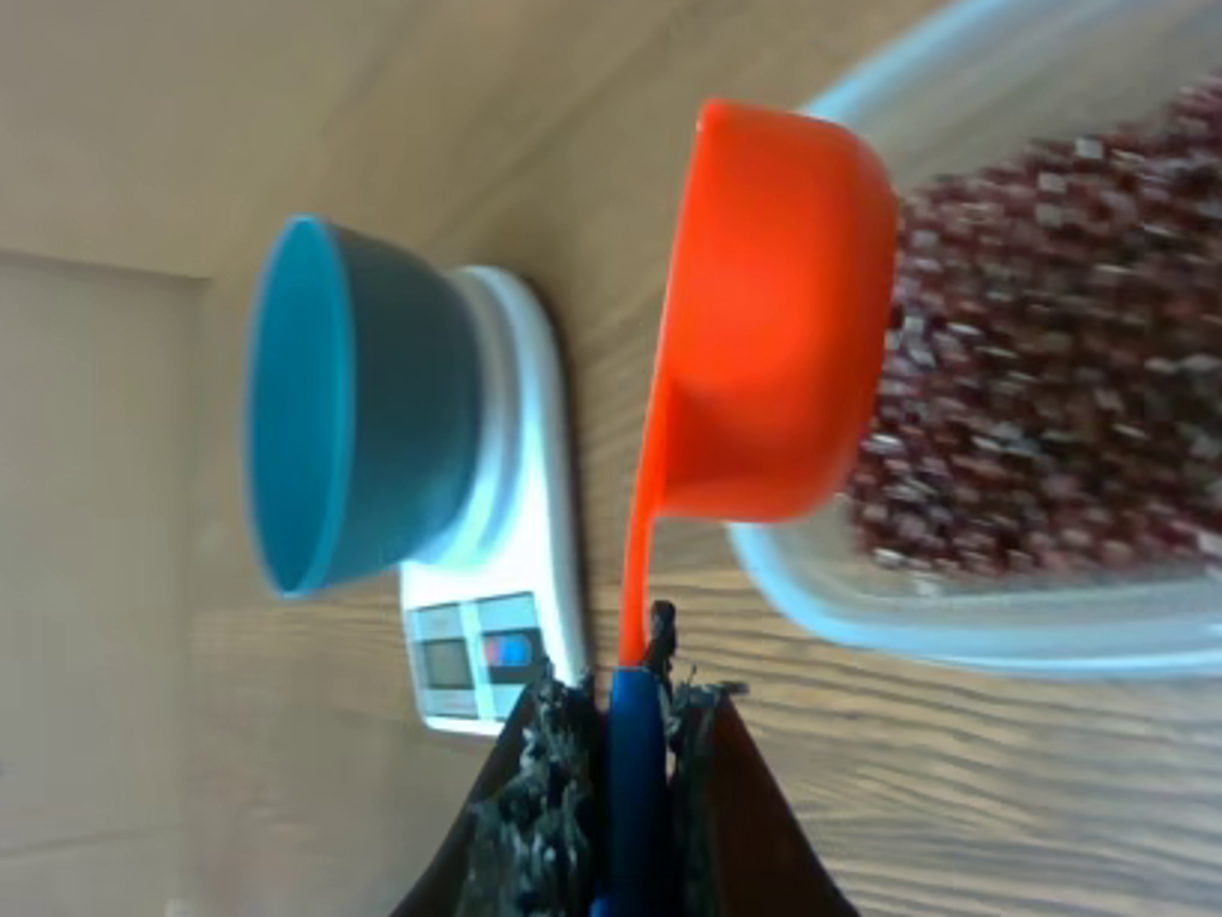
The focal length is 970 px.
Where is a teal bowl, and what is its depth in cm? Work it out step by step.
Position in the image: (363, 368)
Edge pixels: (363, 237), (363, 574)
Apparent span = 574 - 237 = 337 px
Real span ≈ 13.8 cm
Distance from the camera = focal length * real span / apparent span = 970 * 13.8 / 337 = 39.7 cm
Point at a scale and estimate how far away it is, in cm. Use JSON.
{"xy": [491, 580], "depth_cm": 43.7}
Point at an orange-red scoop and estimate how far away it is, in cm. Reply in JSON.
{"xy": [769, 356], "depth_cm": 13.4}
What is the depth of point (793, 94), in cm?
33.1
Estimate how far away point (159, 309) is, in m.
1.141
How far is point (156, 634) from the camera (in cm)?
109.3
